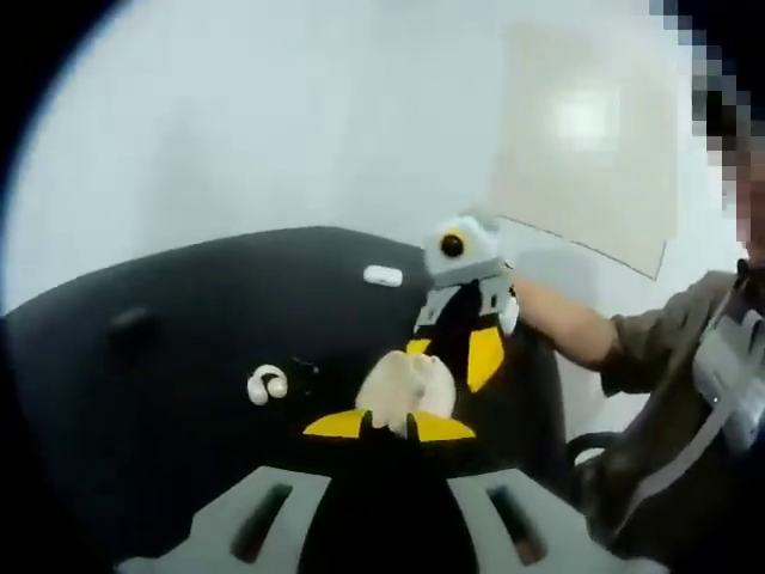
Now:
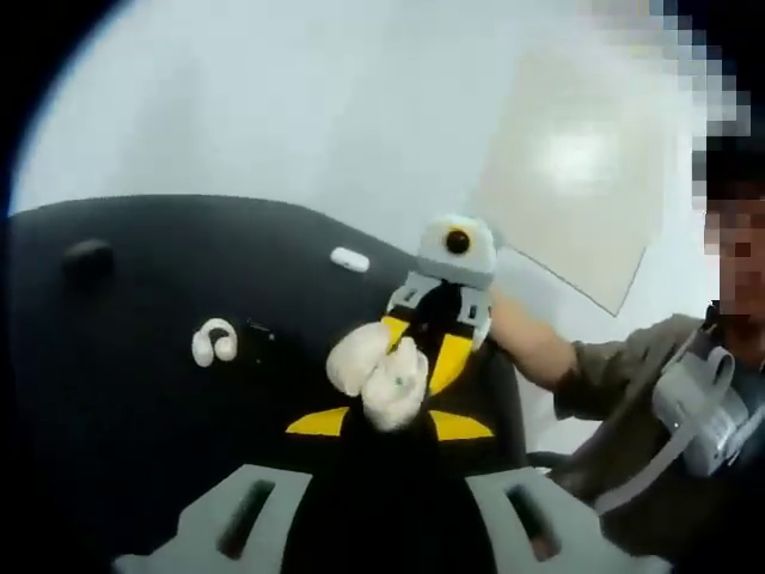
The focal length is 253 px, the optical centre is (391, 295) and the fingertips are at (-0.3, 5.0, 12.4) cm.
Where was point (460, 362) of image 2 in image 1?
[497, 352]
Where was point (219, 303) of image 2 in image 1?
[263, 346]
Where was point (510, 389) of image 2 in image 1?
[551, 375]
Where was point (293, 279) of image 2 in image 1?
[330, 308]
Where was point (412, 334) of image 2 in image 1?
[436, 346]
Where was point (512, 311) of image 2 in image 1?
[543, 295]
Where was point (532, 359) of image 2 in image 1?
[570, 340]
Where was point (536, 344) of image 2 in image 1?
[572, 326]
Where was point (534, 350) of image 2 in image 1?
[572, 332]
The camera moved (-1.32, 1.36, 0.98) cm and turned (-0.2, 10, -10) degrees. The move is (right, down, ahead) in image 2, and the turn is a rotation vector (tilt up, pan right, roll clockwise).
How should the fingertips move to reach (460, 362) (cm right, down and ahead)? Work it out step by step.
Same point in image 1: (497, 352)
Lens distortion: too large to triangulate
Estimated depth ≈ 16.2 cm
Right of the camera ≈ 4.7 cm
Down from the camera ≈ 4.6 cm
From the fingertips = (right, down, depth) - fingertips = (4.7, 4.6, 16.2) - (-0.3, 5.0, 12.4) = (5.0, -0.4, 3.8) cm
Between the fingers? no
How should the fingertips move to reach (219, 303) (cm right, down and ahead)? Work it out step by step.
Same point in image 1: (263, 346)
Lens distortion: too large to triangulate
Estimated depth ≈ 16.0 cm
Right of the camera ≈ -13.1 cm
Down from the camera ≈ 0.6 cm
From the fingertips = (right, down, depth) - fingertips = (-13.1, 0.6, 16.0) - (-0.3, 5.0, 12.4) = (-12.8, -4.4, 3.6) cm
Between the fingers? no
